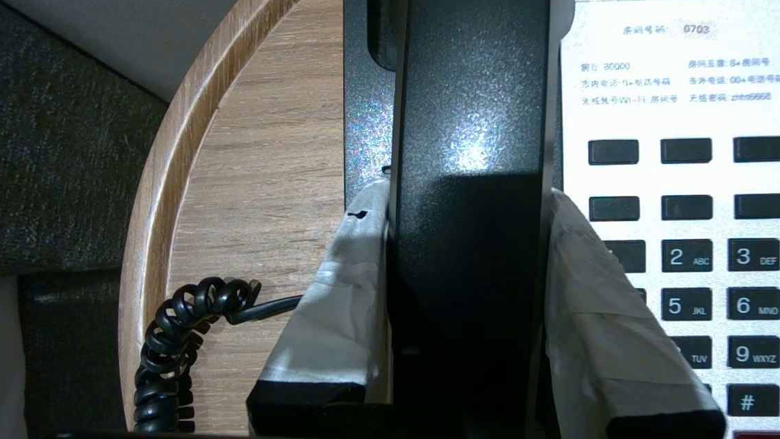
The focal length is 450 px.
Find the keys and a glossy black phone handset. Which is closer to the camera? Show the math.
Keys: pixel (687, 260), depth ≈ 13.5 cm
Glossy black phone handset: pixel (470, 101), depth ≈ 9.9 cm
Compare the depths: 9.9 < 13.5
Closer: glossy black phone handset
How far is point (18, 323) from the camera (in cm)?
45.1
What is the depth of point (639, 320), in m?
0.080
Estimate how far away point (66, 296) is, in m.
0.506
